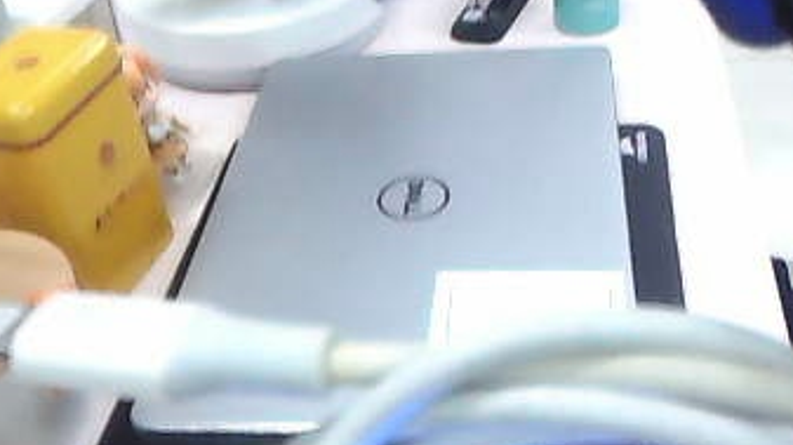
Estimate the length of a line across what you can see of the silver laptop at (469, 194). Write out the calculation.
Physical size ≈ 22.7 cm
Opposite edges: (212, 204), (623, 189)
Size in the image = sqrt((623 - 212)^2 + (204 - 189)^2) = 411 px
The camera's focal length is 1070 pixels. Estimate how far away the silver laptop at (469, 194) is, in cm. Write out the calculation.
Distance from the camera = focal length * physical size / size in the image = 1070 * 22.7 / 411 = 59.1 cm
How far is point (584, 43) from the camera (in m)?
0.740
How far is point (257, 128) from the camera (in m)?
0.659
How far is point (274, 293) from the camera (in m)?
0.533
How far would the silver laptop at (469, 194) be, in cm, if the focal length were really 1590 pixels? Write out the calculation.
Distance from the camera = focal length * physical size / size in the image = 1590 * 22.7 / 411 = 87.8 cm
